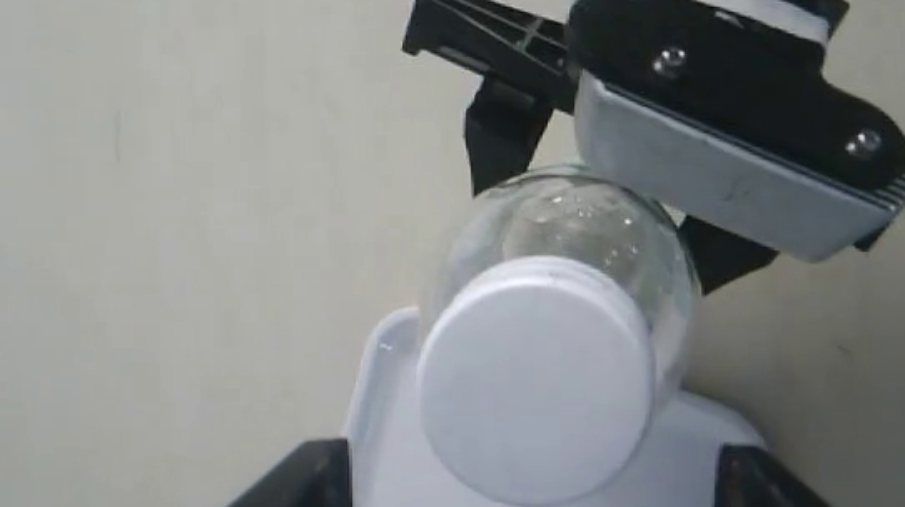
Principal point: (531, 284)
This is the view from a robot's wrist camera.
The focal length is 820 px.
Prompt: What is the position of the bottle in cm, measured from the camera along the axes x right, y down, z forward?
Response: (0.5, 0.2, 12.9)

